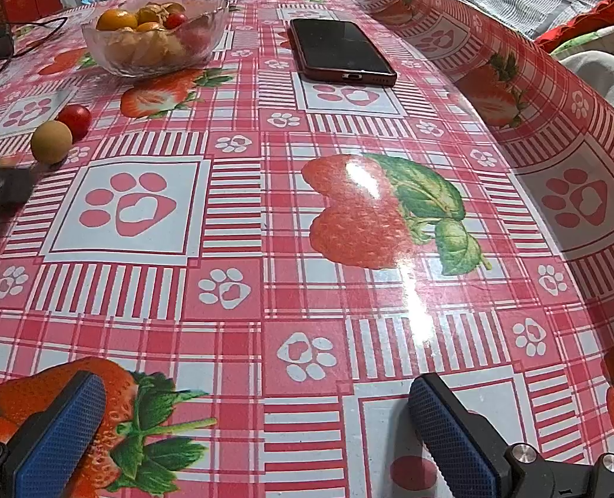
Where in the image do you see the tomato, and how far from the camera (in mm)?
[74,120], 178 mm

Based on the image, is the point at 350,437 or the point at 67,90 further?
the point at 67,90

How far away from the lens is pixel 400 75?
0.913 feet

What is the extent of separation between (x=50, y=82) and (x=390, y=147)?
0.981 feet

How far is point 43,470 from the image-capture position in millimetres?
55

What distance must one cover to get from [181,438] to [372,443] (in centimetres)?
5.9

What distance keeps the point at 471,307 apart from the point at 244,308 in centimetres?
9.0

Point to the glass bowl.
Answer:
[157, 39]

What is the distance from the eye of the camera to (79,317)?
0.113 meters

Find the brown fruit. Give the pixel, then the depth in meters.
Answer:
[52, 141], 0.154 meters

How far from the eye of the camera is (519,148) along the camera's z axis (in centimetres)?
21.2

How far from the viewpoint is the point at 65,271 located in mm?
125

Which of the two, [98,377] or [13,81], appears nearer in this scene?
[98,377]

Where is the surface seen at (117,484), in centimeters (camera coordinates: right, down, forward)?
(-5.4, 7.0, 8.1)

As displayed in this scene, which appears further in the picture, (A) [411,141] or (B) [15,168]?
(A) [411,141]

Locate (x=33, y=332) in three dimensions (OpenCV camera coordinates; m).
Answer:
(-0.102, 0.031, 0.106)

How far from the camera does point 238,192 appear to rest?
6.45 inches

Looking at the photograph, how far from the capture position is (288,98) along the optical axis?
0.757 feet

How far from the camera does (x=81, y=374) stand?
88mm

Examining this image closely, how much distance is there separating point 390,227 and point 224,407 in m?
0.103

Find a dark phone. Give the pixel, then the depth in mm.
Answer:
(340, 50), 278 mm
